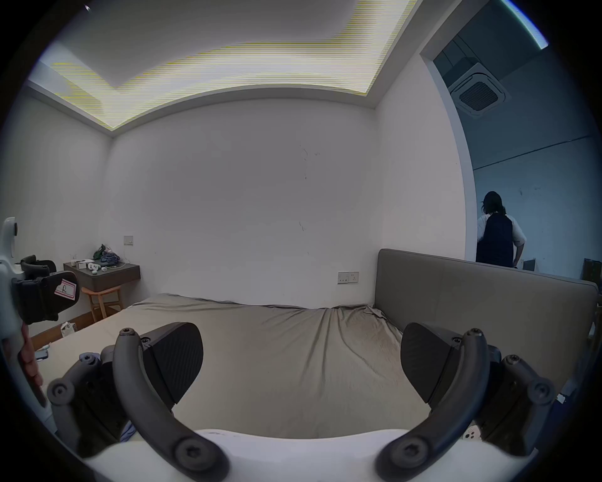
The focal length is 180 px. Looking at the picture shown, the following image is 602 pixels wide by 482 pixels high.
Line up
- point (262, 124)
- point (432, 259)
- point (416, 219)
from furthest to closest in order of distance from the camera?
point (262, 124)
point (416, 219)
point (432, 259)

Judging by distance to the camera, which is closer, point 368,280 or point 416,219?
point 416,219

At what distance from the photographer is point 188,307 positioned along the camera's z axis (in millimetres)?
1164

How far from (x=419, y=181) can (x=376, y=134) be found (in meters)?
0.78

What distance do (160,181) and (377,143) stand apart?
2052mm

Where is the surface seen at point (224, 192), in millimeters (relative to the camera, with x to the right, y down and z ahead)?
(-618, -394, 1332)

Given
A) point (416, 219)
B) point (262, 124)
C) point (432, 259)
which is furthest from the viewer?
point (262, 124)

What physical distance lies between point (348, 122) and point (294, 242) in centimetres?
118.5

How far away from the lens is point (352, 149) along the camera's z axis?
1366 millimetres

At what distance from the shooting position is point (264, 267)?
4.506 feet

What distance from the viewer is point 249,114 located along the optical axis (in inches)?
51.51

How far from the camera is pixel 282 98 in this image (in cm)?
131.5

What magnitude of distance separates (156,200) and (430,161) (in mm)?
2161

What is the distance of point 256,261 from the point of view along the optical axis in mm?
1368

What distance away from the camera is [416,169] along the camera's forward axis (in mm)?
913

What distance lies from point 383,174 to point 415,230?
0.65m

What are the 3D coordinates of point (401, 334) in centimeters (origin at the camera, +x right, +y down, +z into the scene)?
(62.4, 58.1, 89.8)

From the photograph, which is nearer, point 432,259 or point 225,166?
point 432,259

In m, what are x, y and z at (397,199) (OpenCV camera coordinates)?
(0.715, -0.311, 1.176)

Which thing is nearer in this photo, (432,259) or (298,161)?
(432,259)

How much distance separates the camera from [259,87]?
3.769ft

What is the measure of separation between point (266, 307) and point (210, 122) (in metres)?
1.73

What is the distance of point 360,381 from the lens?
570mm
